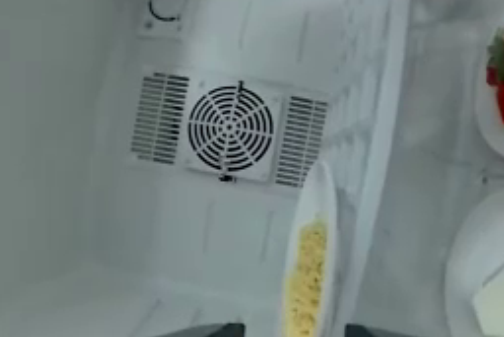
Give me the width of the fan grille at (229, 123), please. About 3.2 inches.
